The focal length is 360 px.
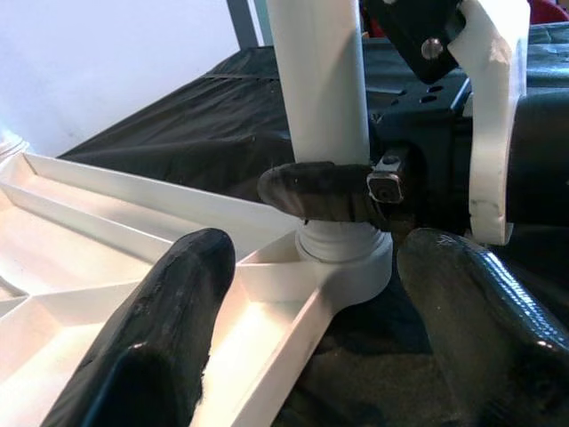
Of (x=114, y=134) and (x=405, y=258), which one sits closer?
(x=405, y=258)

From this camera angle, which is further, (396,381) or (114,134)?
(114,134)

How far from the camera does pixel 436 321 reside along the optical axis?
0.266ft

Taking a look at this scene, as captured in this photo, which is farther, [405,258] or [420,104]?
[420,104]

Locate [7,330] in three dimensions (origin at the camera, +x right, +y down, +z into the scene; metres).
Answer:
(-0.158, 0.067, 0.203)

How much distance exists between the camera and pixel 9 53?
481 millimetres

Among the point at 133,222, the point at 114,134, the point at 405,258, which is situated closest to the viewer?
the point at 405,258

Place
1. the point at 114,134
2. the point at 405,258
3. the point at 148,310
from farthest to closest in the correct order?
1. the point at 114,134
2. the point at 405,258
3. the point at 148,310

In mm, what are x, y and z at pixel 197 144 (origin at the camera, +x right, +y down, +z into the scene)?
(-104, -78, 416)

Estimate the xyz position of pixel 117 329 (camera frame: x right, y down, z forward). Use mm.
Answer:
(-28, 19, 60)

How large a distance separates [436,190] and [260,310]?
4.55 inches

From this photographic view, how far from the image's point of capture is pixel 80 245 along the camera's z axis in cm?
29.7

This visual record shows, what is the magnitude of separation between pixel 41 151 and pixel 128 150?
17.1cm

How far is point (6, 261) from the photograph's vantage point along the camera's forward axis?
11.64 inches

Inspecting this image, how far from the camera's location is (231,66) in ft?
2.372

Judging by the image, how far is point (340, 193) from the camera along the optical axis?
0.153 metres

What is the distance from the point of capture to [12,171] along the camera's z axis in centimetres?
42.0

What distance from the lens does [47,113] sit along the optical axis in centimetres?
52.6

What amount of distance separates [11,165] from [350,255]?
43.2 cm

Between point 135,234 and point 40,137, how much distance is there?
0.384 m

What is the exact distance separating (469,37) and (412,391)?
0.443ft

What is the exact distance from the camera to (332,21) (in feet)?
0.441

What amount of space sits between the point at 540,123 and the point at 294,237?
12.9 centimetres
